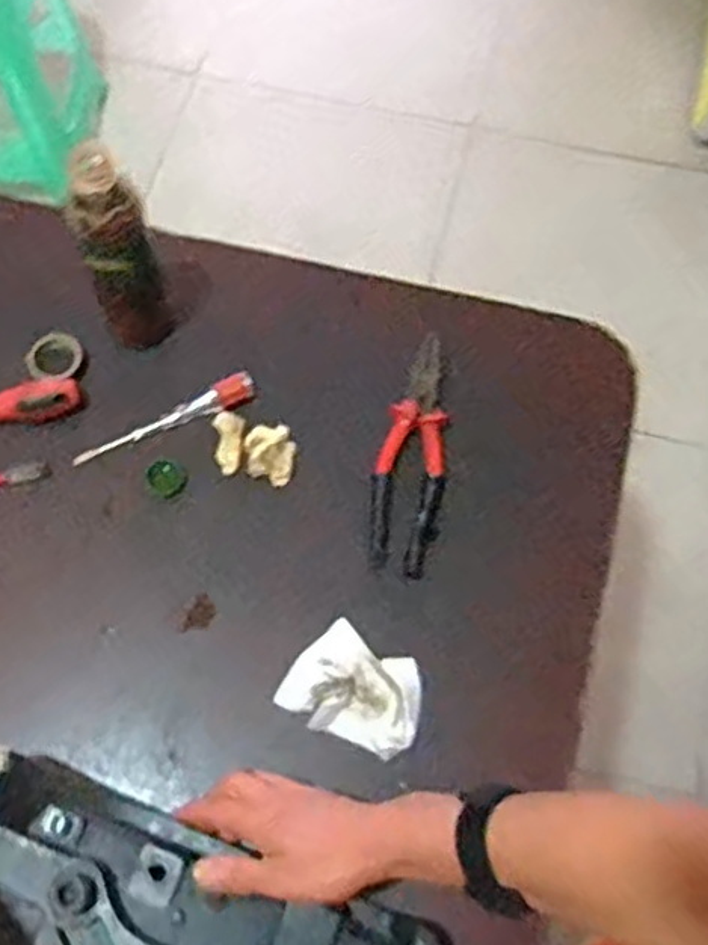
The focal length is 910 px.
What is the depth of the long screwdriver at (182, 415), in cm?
78.6
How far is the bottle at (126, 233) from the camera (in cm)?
74.8
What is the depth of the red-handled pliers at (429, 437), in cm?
75.9
